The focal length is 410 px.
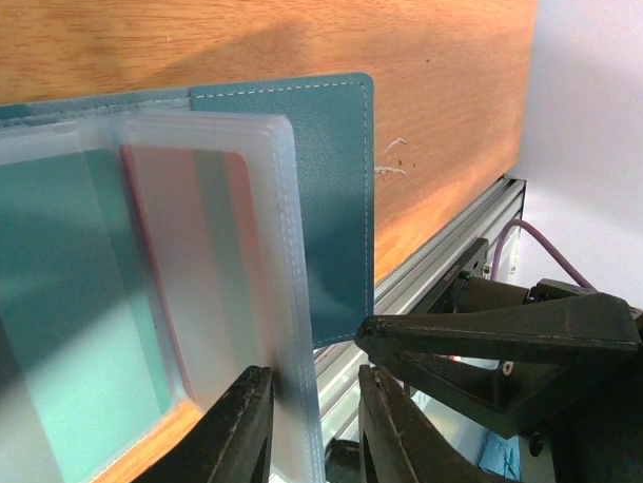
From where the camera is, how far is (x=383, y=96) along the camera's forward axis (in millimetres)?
228

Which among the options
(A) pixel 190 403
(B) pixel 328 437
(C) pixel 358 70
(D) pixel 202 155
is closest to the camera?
(D) pixel 202 155

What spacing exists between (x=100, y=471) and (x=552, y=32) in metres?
0.602

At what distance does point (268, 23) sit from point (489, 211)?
0.390 metres

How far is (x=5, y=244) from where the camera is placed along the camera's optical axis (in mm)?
92

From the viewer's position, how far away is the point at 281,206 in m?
0.079

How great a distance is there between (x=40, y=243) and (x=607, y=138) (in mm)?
612

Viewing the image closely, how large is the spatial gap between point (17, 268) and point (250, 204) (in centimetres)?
5.9

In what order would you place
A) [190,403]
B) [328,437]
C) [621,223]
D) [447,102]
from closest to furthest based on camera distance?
[190,403] → [328,437] → [447,102] → [621,223]

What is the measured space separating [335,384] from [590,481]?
0.459ft

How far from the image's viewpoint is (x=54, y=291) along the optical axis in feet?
0.336

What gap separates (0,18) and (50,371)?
84 mm

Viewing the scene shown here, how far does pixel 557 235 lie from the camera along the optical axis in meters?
0.610

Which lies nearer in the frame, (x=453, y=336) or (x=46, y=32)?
(x=46, y=32)

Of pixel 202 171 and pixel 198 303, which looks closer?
pixel 202 171

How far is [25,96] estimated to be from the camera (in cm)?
9.4

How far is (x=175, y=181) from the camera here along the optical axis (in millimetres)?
99

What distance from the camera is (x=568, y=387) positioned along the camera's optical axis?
13.1cm

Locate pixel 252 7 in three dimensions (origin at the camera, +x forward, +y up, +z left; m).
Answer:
(0.143, 0.082, 0.024)

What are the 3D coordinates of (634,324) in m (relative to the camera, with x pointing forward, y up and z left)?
(0.120, -0.024, -0.090)

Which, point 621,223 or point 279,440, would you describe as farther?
point 621,223

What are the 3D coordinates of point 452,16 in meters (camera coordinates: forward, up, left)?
(0.286, 0.156, -0.091)

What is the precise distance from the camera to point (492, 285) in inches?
14.29
